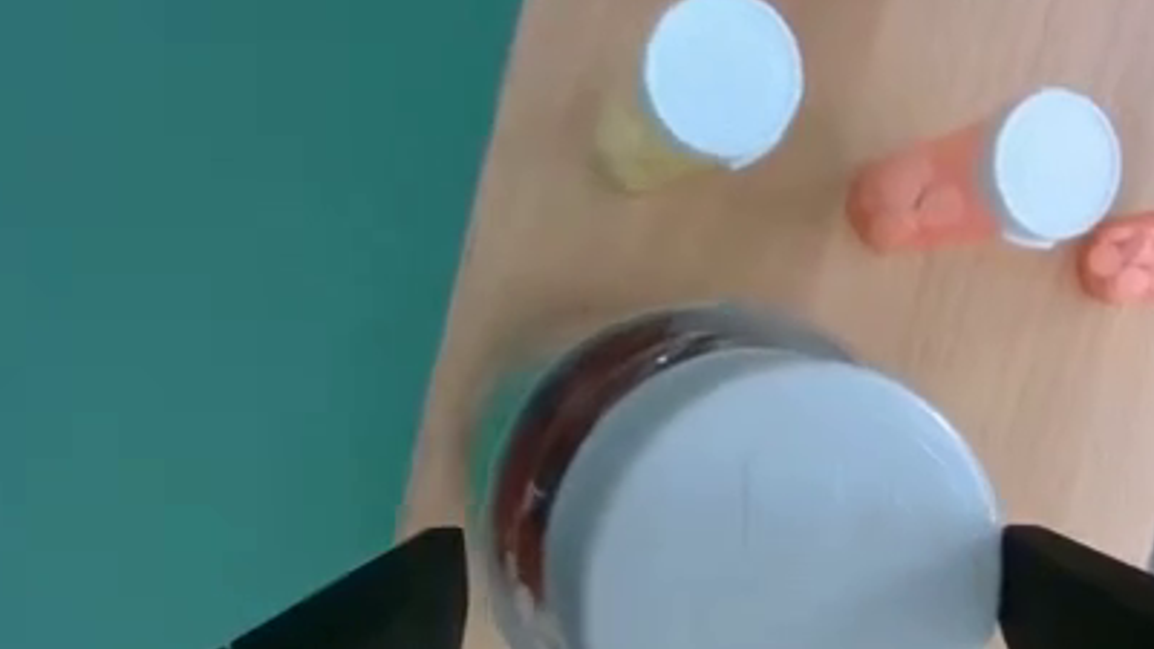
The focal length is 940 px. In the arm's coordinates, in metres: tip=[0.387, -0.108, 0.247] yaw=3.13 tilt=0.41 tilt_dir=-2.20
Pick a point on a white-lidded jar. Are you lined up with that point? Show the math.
White-lidded jar: pixel (745, 572)
Spot straight below the gripper: (758, 576)
Error right in the image: about -0.007 m
Error up in the image: about 0.003 m
Image right, in the arm's axes = (cos(yaw), sin(yaw)) = (cos(3.13), sin(3.13)) = (-1.000, 0.012)
Image up, in the arm's axes = (-sin(yaw), cos(yaw)) = (-0.012, -1.000)
Move = error right * image right + error up * image up = -0.007 * (-1.000, 0.012) + 0.003 * (-0.012, -1.000) = (0.007, -0.003) m
Target = tip + move = (0.387, -0.108) + (0.007, -0.003) = (0.394, -0.111) m
Length of the move = sqrt(0.007^2 + (-0.003)^2) = 0.008 m
Lined up (within 0.02 m)? 0.008 < 0.02, so yes
